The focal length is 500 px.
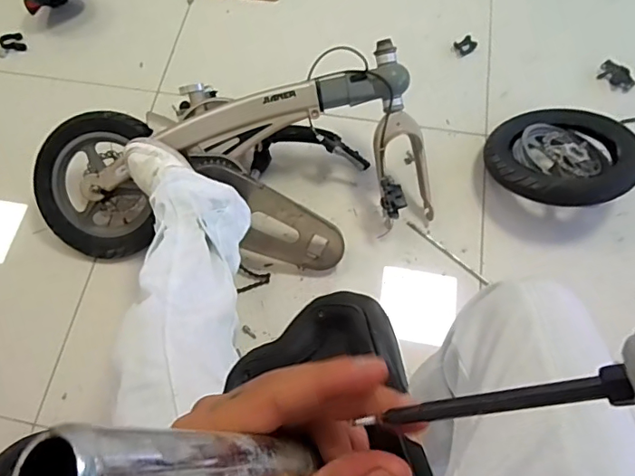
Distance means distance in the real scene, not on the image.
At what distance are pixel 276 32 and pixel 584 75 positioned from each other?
2.517 feet

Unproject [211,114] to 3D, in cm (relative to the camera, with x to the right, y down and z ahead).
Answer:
(-20.8, -24.2, 97.4)

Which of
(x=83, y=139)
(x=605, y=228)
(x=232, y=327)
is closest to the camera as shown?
(x=232, y=327)

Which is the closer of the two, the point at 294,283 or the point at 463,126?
the point at 294,283

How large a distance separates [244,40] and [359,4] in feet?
1.032

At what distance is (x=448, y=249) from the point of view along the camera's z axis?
1.069 meters

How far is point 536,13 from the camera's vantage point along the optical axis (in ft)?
4.399

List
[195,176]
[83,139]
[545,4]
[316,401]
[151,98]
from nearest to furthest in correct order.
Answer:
[316,401]
[195,176]
[83,139]
[151,98]
[545,4]

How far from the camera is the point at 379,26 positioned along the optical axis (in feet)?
4.248

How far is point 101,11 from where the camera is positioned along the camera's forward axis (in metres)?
1.352

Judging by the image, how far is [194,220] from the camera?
773mm

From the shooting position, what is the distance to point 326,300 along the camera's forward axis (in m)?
0.320

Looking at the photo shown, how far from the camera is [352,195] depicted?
1121 mm

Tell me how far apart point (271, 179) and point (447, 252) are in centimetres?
40.6

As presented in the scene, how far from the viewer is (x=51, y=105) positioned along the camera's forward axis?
1244 millimetres

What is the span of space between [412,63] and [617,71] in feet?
1.567

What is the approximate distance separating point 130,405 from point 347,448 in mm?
309

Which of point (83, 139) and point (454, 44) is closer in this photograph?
point (83, 139)

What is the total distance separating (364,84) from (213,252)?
474mm

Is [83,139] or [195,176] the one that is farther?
[83,139]

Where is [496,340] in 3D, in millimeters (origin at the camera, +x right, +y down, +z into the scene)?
(175, 101, 512)

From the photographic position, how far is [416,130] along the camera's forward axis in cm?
100.7

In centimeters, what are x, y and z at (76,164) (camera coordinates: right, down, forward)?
(-50.3, -15.4, 101.3)
